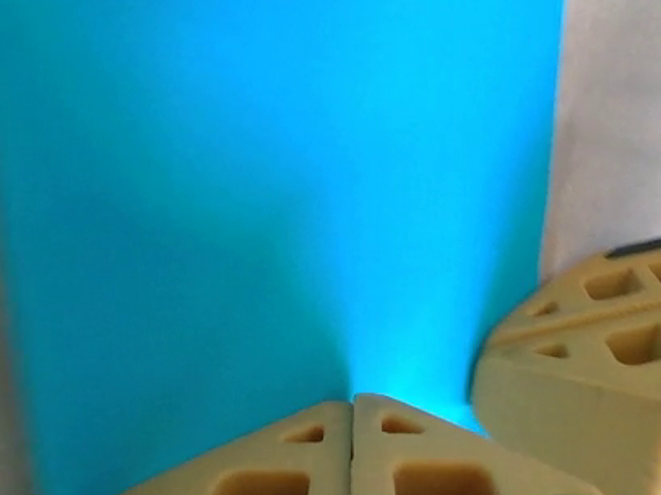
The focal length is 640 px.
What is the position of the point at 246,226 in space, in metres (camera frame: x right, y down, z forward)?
(-0.009, -0.002, 0.071)

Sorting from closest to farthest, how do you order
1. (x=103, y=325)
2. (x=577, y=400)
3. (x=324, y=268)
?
(x=103, y=325) → (x=324, y=268) → (x=577, y=400)

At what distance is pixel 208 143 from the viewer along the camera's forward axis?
0.209 ft

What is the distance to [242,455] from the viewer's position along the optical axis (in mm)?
76

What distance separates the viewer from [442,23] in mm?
82

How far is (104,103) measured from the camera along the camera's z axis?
55mm

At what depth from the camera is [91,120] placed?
0.179ft

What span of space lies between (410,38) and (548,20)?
3.6cm

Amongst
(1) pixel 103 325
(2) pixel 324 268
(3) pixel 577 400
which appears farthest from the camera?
(3) pixel 577 400

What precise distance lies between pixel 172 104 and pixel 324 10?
0.02 meters

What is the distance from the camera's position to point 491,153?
4.02 inches

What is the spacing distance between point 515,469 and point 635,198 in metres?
0.11

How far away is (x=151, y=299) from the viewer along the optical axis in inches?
2.58

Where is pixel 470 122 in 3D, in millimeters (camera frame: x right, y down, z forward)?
(21, -19, 95)

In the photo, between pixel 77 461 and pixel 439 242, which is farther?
pixel 439 242

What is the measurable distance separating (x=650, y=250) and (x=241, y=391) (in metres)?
0.09

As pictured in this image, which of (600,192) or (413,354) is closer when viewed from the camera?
(413,354)

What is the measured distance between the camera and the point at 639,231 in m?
0.17

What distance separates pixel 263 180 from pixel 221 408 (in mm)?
28

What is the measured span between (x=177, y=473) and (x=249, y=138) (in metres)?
0.04

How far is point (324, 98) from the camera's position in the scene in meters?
0.07

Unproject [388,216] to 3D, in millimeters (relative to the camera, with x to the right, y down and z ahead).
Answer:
(8, -4, 88)

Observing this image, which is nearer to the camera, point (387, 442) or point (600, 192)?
point (387, 442)
